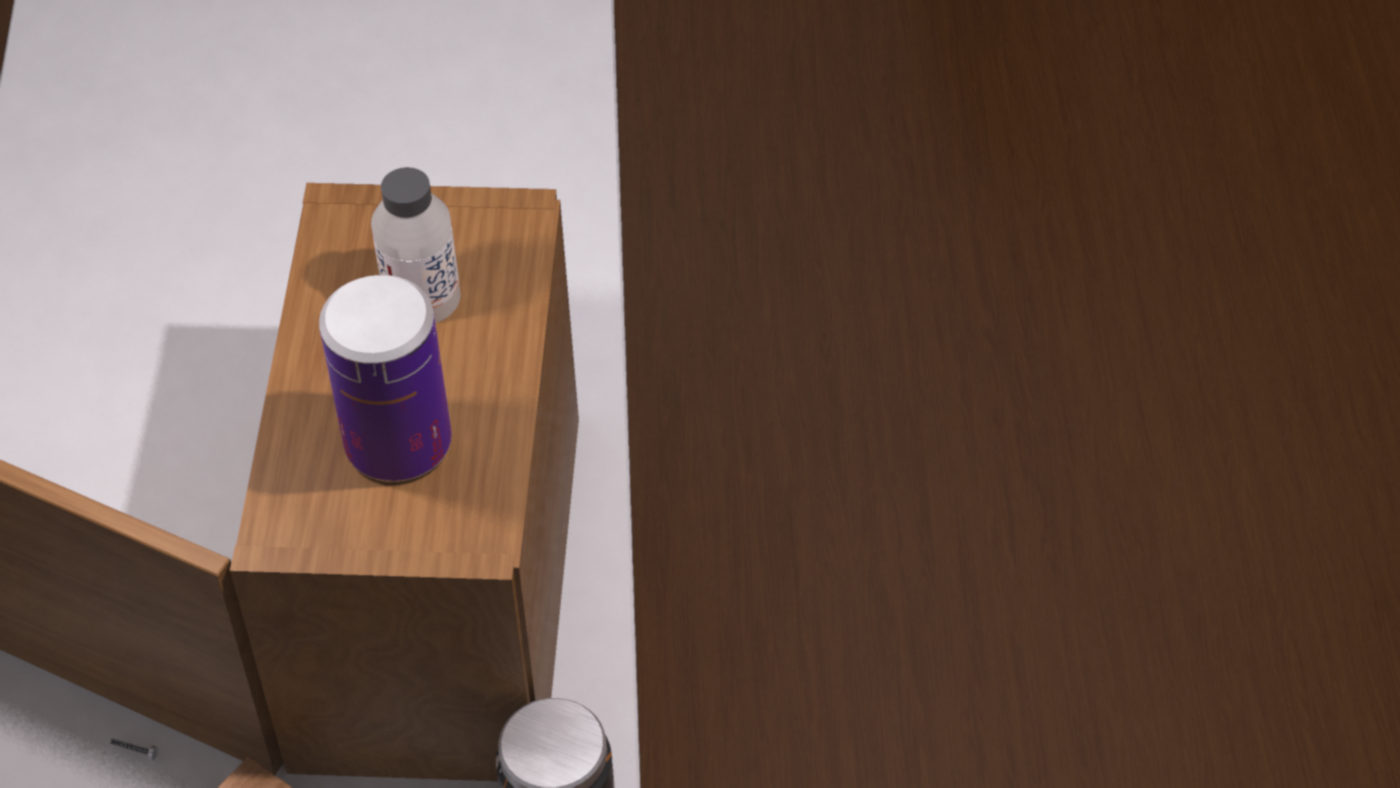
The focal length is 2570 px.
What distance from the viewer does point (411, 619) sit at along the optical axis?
5.080 ft

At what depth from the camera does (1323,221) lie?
3222 millimetres

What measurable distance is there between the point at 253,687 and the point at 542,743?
0.619 feet

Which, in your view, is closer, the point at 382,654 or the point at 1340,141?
the point at 382,654

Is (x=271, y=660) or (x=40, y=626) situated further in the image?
(x=40, y=626)

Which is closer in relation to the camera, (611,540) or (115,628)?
(115,628)

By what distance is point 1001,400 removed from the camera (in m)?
3.053

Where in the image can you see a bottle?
(417, 238)

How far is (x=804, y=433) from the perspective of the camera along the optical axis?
3026mm

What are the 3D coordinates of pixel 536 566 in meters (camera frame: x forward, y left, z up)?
(1.614, 0.103, -0.108)

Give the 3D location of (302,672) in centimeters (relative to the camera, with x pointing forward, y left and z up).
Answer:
(160.2, 24.8, -17.4)

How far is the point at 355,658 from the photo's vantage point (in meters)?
1.586

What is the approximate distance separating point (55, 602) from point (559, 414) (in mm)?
352

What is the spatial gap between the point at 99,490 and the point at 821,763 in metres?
1.110

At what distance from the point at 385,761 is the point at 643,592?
1215 millimetres

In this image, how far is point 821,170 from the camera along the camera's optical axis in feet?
10.793

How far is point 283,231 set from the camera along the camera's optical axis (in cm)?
200.4

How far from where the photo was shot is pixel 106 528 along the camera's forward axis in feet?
5.051
